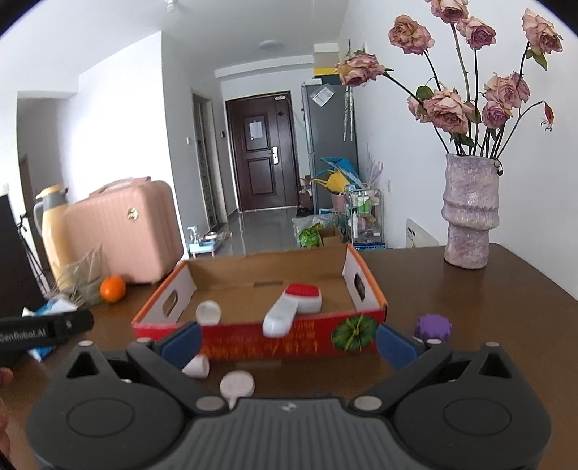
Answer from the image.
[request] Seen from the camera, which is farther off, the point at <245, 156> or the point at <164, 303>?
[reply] the point at <245, 156>
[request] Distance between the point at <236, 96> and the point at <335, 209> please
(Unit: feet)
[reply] approx. 10.0 ft
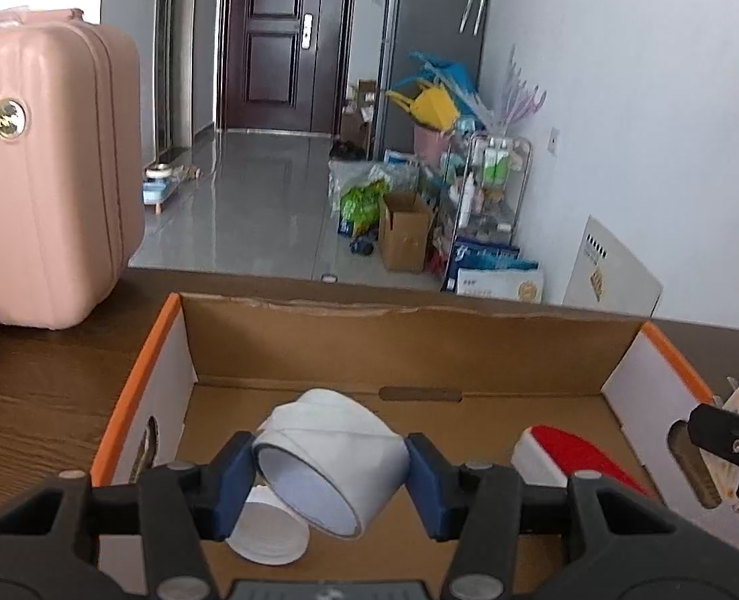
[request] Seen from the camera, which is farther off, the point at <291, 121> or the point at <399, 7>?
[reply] the point at <291, 121>
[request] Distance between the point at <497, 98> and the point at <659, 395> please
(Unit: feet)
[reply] approx. 7.5 ft
